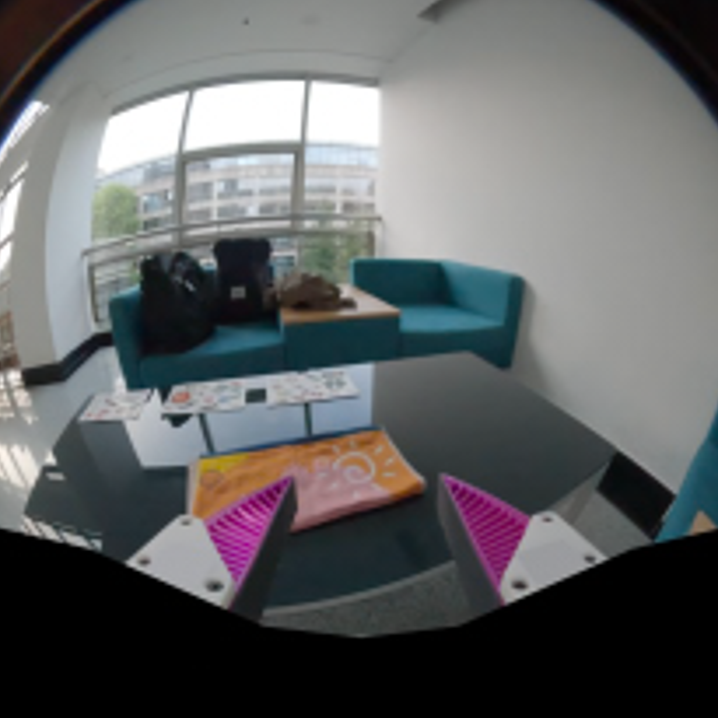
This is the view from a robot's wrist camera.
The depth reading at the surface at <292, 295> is 1.187 meters.
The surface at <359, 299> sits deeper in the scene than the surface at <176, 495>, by 1.050 meters.
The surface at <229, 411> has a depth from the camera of 0.621 meters.
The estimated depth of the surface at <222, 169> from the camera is 2.494 meters.
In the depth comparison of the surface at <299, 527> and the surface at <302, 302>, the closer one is the surface at <299, 527>.
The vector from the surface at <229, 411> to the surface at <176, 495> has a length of 0.260 meters.
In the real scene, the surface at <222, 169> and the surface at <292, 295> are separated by 2.445 meters, point to point.
